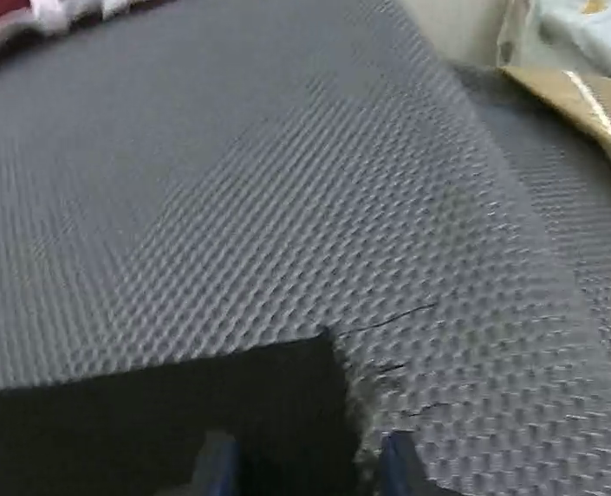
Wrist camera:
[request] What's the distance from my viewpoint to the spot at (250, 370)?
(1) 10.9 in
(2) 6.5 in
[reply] 2
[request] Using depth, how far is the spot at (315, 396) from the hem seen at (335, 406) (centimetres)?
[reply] 0.7 cm
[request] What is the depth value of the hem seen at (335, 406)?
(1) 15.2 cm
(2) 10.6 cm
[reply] 1
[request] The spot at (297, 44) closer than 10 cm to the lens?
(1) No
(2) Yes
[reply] 1
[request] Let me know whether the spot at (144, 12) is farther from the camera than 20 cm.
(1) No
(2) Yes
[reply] 2
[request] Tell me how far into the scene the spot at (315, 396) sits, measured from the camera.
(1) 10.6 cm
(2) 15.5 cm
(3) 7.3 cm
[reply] 2
